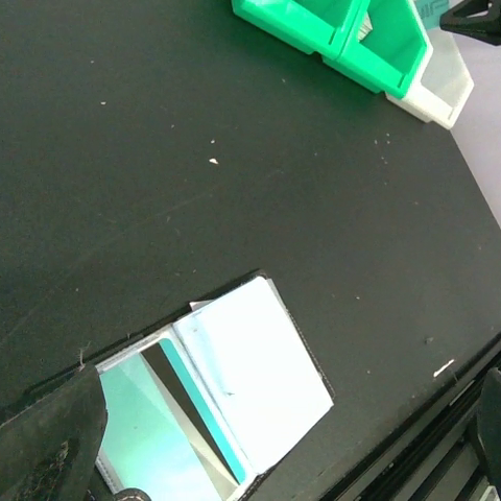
Prompt: Give me the in-plane correction for aiming the gripper at the teal credit card at x=137, y=423. Answer in inches. Round it. Return JSON. Count right and down as positive.
Response: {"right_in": -3, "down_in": 3}

